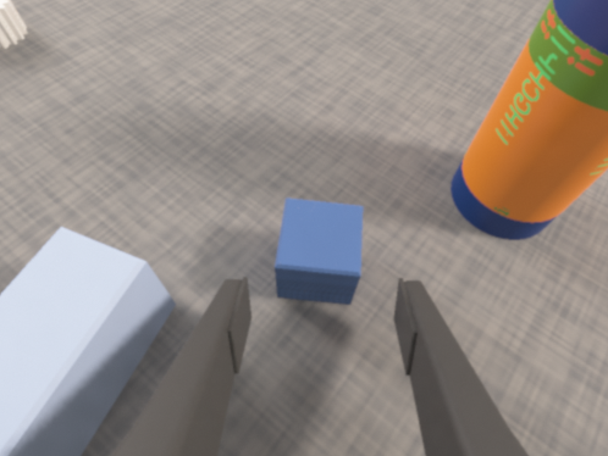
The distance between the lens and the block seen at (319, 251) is 13.3 cm.
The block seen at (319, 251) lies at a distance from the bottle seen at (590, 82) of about 9.2 cm.
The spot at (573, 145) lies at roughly 12.2 cm from the camera.
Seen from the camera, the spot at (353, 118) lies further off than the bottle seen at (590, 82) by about 10.0 cm.
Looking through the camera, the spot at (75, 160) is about 18.7 cm away.
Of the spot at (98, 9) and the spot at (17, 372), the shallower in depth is the spot at (17, 372).
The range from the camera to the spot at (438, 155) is 19.6 cm.
